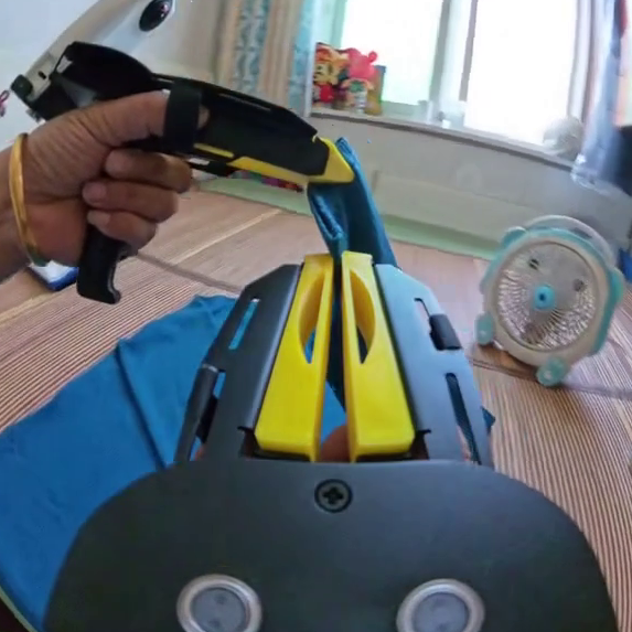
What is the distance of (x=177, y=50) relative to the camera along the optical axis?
1239mm

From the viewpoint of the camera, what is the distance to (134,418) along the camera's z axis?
44.7cm

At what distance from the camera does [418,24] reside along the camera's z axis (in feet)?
4.226

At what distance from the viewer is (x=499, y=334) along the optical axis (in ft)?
2.273

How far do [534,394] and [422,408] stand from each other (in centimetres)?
70.5

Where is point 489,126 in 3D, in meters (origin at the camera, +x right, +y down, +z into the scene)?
(1.058, -1.113, 1.454)

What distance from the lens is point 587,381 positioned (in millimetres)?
608

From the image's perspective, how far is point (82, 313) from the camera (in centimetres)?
63.3

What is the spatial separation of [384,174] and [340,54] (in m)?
0.837

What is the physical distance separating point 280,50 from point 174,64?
63.0 centimetres

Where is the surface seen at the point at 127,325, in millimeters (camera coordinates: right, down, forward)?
(-425, 37, 637)

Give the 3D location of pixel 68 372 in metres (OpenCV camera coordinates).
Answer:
(-0.469, 0.128, 0.490)

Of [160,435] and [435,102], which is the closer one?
[160,435]

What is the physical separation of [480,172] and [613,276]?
1.223 metres

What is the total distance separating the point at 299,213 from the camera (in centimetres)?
147.9

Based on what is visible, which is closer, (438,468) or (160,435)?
(438,468)

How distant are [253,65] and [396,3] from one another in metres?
1.039

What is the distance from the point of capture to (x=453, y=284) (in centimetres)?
102.0

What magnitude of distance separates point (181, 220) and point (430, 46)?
178.3cm

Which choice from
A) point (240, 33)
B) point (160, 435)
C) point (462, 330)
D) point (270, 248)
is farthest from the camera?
point (240, 33)

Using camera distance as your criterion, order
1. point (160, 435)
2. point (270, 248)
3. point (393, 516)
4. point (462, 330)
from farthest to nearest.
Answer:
1. point (270, 248)
2. point (462, 330)
3. point (160, 435)
4. point (393, 516)

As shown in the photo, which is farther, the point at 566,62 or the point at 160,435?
the point at 566,62

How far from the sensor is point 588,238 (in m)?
0.517
